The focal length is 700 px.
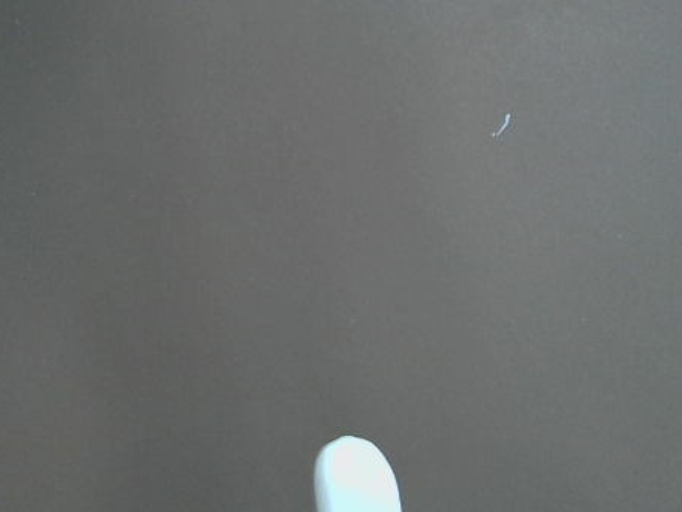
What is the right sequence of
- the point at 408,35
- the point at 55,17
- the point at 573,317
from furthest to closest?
the point at 55,17 > the point at 408,35 > the point at 573,317

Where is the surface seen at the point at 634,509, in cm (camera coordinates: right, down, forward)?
(10.5, 9.1, 26.2)

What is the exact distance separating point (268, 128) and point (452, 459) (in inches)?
5.93

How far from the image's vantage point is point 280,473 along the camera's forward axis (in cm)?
27.7

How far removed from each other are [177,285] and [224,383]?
0.147 ft

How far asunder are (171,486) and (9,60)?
20.3 cm

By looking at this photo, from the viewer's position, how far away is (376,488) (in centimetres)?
14.3

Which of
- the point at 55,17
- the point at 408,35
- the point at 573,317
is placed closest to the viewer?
the point at 573,317

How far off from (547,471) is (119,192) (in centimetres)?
20.4

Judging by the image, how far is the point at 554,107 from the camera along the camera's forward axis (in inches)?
11.08

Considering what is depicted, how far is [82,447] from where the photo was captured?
0.29 metres

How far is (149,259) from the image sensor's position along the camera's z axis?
0.964 feet

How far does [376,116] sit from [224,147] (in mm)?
66

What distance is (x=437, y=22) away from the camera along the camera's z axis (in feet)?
0.96

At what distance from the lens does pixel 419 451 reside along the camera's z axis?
27.2cm

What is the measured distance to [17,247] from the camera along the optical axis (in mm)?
302

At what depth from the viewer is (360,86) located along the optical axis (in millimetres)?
292

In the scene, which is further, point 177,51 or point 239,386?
point 177,51

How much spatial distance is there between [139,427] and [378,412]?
9.8 centimetres

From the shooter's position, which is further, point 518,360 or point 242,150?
point 242,150

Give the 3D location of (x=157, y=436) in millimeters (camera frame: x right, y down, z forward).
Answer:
(-74, 73, 285)

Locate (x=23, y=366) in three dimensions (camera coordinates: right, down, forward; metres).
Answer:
(-0.135, 0.047, 0.295)

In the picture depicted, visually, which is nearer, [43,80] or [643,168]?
[643,168]
